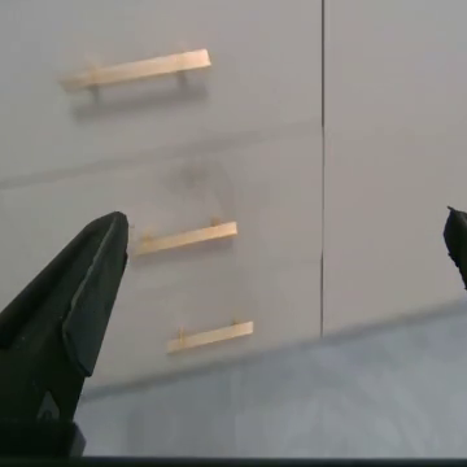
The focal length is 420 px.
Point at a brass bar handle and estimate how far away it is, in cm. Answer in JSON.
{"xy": [191, 60], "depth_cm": 43.0}
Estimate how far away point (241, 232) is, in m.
0.619
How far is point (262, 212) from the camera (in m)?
0.603
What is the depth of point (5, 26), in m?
0.379
